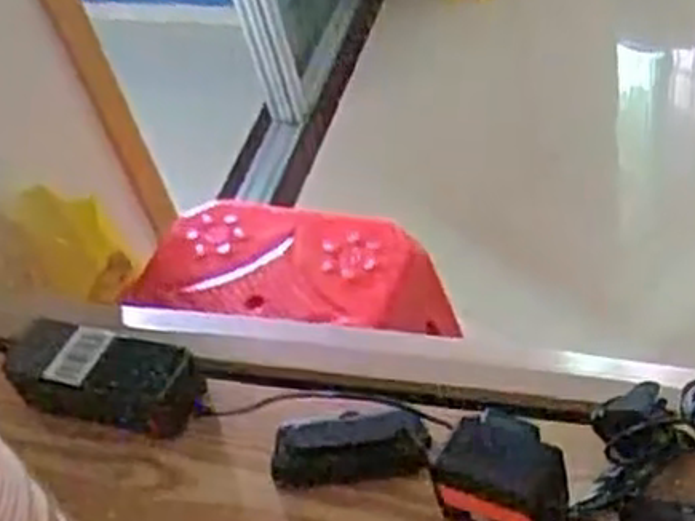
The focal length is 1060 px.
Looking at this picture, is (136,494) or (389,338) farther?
(389,338)

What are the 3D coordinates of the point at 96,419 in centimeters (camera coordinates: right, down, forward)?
(-17.9, 11.9, 83.5)

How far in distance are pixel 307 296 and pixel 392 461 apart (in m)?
0.45

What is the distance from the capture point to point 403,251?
119.3 centimetres

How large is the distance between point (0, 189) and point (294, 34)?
1150 mm

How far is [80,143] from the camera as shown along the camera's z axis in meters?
1.54

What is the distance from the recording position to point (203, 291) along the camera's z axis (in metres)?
1.21

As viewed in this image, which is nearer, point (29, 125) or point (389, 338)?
point (389, 338)

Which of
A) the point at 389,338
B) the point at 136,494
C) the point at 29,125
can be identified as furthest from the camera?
the point at 29,125

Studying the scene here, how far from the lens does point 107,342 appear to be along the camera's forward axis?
0.82 m

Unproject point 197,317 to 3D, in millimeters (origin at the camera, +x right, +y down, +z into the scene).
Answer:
(-117, 48, 911)

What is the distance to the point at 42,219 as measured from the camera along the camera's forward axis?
1387mm

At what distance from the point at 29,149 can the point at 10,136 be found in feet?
0.09

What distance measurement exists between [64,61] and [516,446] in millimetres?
994

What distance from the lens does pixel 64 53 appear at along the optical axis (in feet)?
4.83

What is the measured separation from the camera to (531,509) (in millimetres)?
666

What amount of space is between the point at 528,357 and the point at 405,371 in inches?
3.74

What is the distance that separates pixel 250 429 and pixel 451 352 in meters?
0.16

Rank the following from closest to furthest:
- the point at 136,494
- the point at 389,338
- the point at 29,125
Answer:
the point at 136,494, the point at 389,338, the point at 29,125

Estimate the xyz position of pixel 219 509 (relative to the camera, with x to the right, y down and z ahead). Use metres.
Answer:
(-0.086, 0.174, 0.767)

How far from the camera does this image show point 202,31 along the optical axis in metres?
2.81

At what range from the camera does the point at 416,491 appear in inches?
29.28
